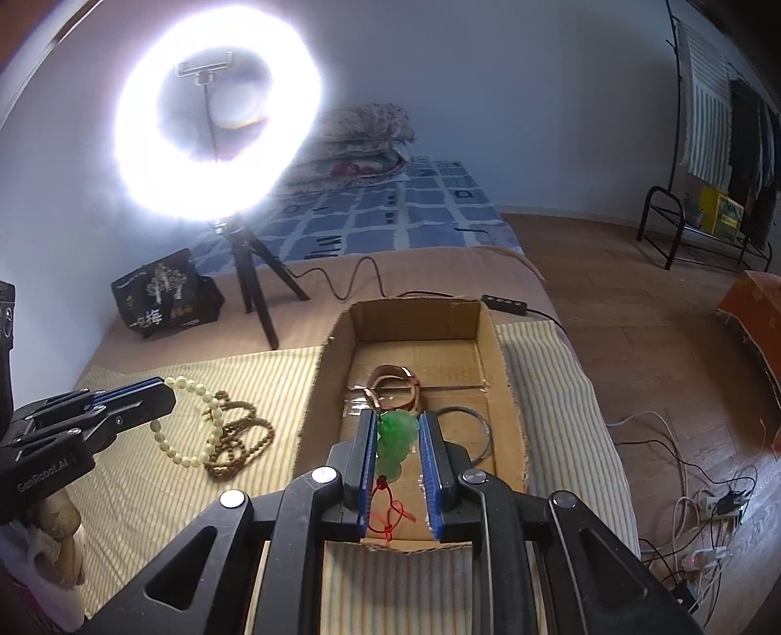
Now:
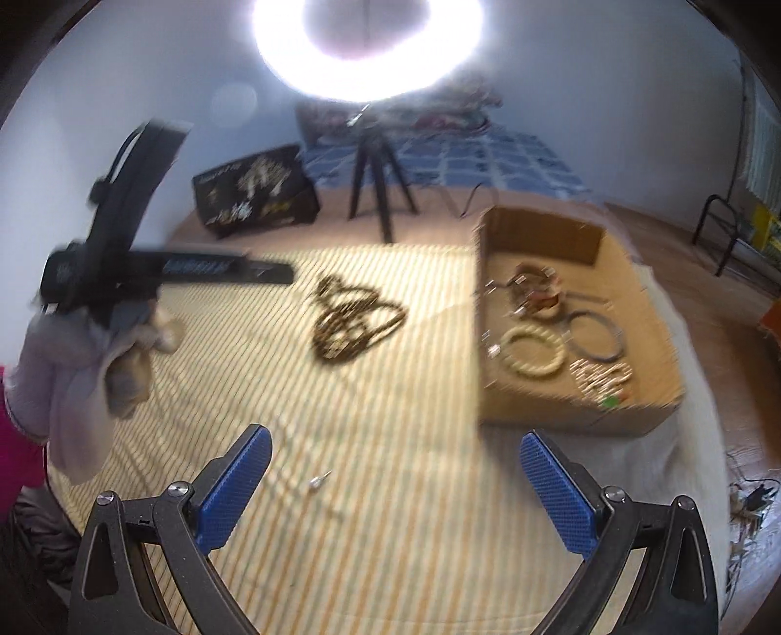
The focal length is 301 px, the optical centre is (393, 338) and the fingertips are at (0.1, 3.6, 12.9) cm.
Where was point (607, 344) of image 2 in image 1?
[478, 439]
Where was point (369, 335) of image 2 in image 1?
[245, 455]
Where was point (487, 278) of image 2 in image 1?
[350, 381]
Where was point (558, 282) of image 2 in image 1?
[415, 384]
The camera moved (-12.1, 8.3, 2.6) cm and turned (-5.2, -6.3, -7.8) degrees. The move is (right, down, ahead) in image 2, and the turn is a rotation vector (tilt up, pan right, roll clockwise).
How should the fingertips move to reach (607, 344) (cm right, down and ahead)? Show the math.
Match in image 1: (478, 439)
Lens distortion: too large to triangulate
Depth by eye ≈ 24.4 cm
Right of the camera ≈ 21.4 cm
Down from the camera ≈ 0.6 cm
Offset = (right, down, depth) − fingertips = (21.4, 0.6, 24.4) − (0.1, 3.6, 12.9) = (21.3, -3.0, 11.5) cm
Would the fingertips close on that exact spot? no
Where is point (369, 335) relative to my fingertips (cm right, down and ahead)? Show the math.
Match in image 1: (245, 455)
Lens distortion: too large to triangulate
Depth by eye ≈ 27.6 cm
Right of the camera = (x − centre x) × depth ÷ focal length = (369 − 393) × 27.6 ÷ 301 = -2.2 cm
Down from the camera = (y − centre y) × depth ÷ focal length = (335 − 338) × 27.6 ÷ 301 = -0.3 cm
Offset = (right, down, depth) − fingertips = (-2.2, -0.3, 27.6) − (0.1, 3.6, 12.9) = (-2.3, -3.9, 14.7) cm
Would the fingertips close on that exact spot? no
